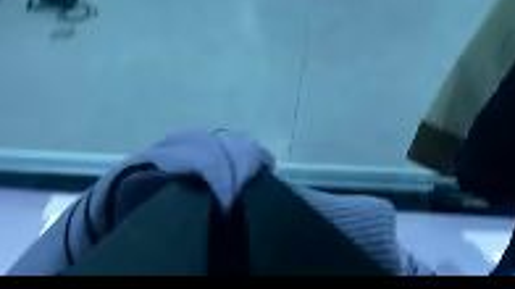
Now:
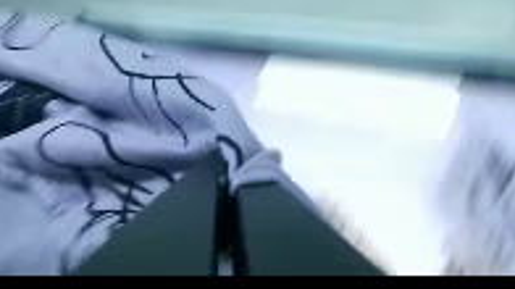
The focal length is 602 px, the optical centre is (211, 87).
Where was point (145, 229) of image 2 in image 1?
on the gripper
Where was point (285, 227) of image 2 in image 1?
on the gripper
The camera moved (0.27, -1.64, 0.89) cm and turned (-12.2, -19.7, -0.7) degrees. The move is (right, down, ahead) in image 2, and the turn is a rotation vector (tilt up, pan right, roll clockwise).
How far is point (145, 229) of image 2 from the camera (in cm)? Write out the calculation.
In image 1: it moves with the camera, so can't triangulate
Depth ≈ 11.6 cm
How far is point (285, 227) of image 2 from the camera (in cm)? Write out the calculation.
In image 1: it moves with the camera, so can't triangulate
Depth ≈ 11.7 cm
